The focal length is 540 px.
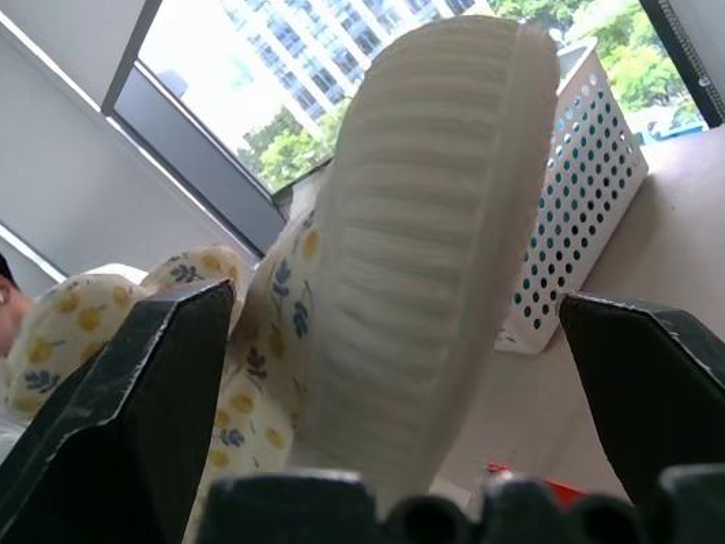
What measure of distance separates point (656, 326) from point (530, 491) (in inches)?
1.41

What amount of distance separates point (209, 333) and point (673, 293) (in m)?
0.403

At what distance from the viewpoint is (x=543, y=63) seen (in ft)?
0.289

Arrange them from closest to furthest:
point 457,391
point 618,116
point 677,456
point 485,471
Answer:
point 677,456 < point 457,391 < point 485,471 < point 618,116

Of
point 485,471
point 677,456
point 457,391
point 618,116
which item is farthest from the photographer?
point 618,116

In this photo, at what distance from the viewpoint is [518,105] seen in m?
0.085

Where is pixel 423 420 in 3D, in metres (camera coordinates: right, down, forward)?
(0.010, 0.025, 0.092)

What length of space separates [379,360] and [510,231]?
0.031 m

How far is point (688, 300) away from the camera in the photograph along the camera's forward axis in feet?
1.262

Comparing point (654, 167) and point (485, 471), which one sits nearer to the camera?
point (485, 471)

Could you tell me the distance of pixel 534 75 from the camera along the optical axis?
0.285 feet

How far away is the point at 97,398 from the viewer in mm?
60

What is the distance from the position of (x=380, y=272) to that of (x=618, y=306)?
3.7 centimetres

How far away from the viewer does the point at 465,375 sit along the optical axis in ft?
0.300

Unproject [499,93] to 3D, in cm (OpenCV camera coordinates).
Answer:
(2.2, -2.8, 8.5)

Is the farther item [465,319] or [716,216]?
[716,216]

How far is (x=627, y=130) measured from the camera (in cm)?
51.6

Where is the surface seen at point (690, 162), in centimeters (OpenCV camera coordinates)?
(30.2, -10.0, 49.6)

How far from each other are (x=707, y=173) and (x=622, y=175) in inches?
2.70

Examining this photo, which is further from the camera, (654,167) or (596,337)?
(654,167)

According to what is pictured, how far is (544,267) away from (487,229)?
0.382 metres

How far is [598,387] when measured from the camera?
88mm

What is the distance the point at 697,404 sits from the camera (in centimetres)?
6.6
